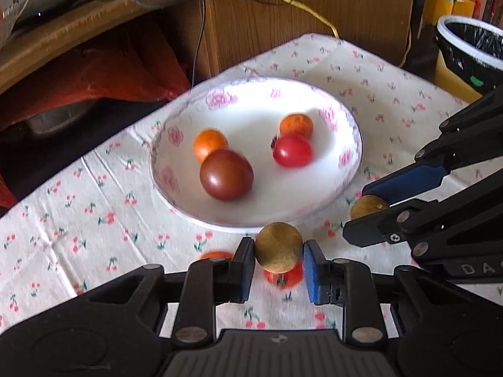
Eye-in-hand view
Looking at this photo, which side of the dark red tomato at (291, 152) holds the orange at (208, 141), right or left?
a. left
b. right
a
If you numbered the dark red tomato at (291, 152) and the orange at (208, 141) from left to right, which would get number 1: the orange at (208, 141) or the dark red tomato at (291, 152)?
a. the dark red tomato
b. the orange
b
